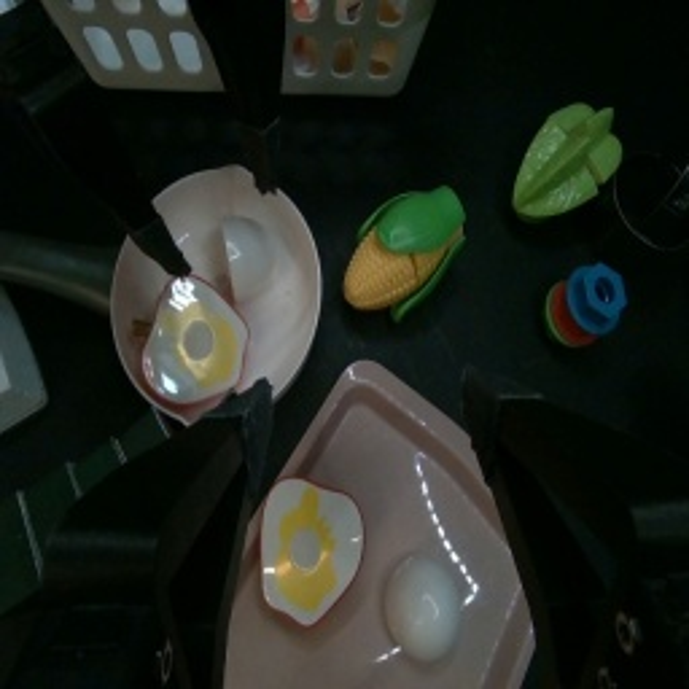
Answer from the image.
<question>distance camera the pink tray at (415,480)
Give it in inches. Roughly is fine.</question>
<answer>About 11 inches.</answer>
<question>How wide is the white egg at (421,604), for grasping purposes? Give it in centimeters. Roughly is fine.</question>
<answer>About 4 centimeters.</answer>
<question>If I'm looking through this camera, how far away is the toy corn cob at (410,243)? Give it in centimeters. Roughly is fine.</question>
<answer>About 27 centimeters.</answer>
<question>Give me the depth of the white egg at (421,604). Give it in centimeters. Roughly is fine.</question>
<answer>About 25 centimeters.</answer>
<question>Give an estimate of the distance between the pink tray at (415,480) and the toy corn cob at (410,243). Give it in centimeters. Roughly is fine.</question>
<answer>About 12 centimeters.</answer>
